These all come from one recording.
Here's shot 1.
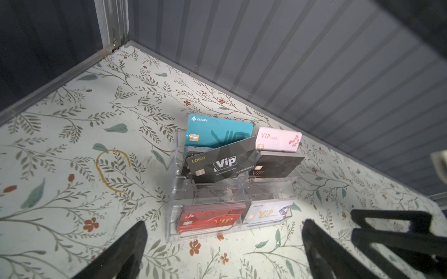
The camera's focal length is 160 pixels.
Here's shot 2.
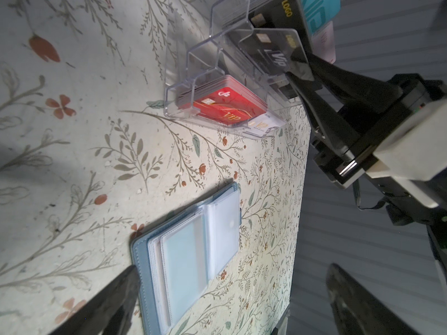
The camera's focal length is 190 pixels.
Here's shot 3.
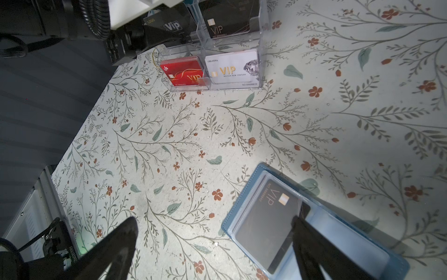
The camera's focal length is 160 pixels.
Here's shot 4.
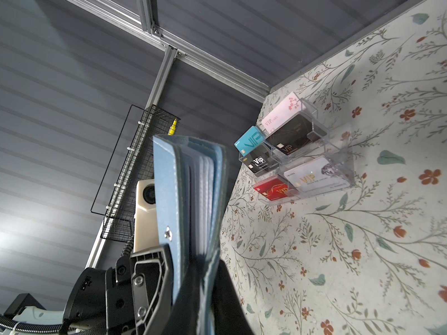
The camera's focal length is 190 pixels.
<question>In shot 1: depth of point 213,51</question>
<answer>40.0 centimetres</answer>
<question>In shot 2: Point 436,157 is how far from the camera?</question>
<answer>8.0 centimetres</answer>
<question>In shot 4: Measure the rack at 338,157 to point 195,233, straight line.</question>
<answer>27.1 centimetres</answer>
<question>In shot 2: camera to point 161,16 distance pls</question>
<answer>15.3 centimetres</answer>
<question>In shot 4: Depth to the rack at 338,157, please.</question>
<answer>28.7 centimetres</answer>
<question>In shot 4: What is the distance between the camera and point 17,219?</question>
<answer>54.2 centimetres</answer>
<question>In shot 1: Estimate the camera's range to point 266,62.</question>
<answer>39.3 centimetres</answer>
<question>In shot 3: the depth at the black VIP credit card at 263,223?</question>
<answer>19.7 centimetres</answer>
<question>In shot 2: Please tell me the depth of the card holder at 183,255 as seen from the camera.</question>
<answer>18.5 centimetres</answer>
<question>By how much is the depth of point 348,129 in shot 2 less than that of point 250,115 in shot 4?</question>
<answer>60.4 centimetres</answer>
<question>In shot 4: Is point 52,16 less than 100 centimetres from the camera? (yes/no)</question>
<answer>yes</answer>
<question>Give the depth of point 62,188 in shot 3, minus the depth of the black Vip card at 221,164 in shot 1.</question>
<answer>22.0 centimetres</answer>
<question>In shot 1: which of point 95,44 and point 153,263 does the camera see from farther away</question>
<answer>point 95,44</answer>
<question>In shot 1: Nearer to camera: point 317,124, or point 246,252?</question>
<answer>point 246,252</answer>
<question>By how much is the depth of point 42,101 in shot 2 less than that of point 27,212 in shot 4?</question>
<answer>44.7 centimetres</answer>
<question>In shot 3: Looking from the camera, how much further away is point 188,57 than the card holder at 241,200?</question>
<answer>4.7 centimetres</answer>
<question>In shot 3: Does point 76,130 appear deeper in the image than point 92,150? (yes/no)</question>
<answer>yes</answer>
